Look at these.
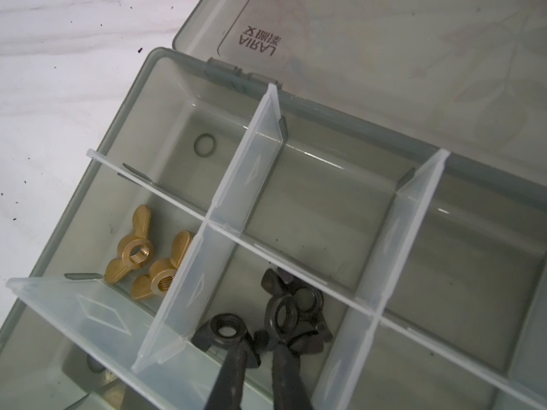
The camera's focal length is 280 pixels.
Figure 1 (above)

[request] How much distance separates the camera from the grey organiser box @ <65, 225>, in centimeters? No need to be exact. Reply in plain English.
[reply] Relative to the camera, the grey organiser box @ <65, 225> sits at a depth of 14 cm.
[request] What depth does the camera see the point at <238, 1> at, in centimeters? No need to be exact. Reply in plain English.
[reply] The point at <238, 1> lies at roughly 18 cm from the camera.
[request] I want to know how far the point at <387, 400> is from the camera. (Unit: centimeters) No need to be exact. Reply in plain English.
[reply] The distance from the camera to the point at <387, 400> is 14 cm.
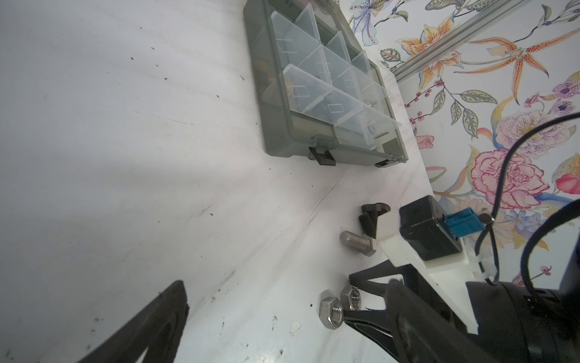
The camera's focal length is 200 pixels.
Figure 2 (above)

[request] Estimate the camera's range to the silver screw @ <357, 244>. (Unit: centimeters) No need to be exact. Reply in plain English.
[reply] From the lens, the silver screw @ <357, 244> is about 26 cm away.
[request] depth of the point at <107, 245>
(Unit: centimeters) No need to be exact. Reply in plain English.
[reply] The estimated depth of the point at <107, 245> from the camera is 12 cm.
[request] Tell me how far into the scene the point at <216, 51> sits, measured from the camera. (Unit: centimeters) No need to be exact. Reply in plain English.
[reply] The point at <216, 51> lies at roughly 22 cm from the camera.
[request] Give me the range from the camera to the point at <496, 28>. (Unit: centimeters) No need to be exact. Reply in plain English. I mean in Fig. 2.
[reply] Relative to the camera, the point at <496, 28> sits at a depth of 57 cm.
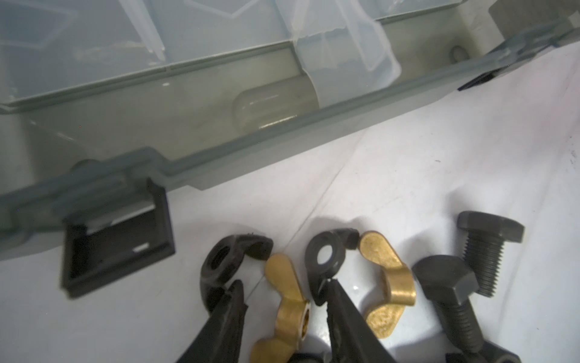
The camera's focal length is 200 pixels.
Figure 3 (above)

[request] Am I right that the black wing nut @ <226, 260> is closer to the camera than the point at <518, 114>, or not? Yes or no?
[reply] yes
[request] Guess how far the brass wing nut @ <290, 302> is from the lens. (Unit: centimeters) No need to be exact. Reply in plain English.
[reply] The brass wing nut @ <290, 302> is at a depth of 9 cm.
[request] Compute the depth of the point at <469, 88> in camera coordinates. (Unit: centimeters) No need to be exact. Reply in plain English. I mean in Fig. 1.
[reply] The estimated depth of the point at <469, 88> from the camera is 16 cm.
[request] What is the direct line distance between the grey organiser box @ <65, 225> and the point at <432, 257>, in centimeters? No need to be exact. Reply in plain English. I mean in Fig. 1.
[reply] distance from the grey organiser box @ <65, 225> to the point at <432, 257> is roughly 19 cm
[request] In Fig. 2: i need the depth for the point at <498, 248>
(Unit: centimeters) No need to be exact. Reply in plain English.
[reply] The camera sees the point at <498, 248> at a depth of 55 cm.
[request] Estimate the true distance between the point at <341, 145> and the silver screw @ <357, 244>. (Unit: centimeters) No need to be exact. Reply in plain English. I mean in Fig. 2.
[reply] Measured in 3D, the distance from the point at <341, 145> to the silver screw @ <357, 244> is 12 cm.
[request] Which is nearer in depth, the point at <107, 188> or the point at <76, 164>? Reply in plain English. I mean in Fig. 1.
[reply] When the point at <107, 188> and the point at <76, 164> are compared by distance to the camera, the closer is the point at <107, 188>.
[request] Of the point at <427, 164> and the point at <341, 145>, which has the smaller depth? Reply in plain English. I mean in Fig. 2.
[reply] Looking at the point at <427, 164> and the point at <341, 145>, what sits nearer the lens is the point at <341, 145>.
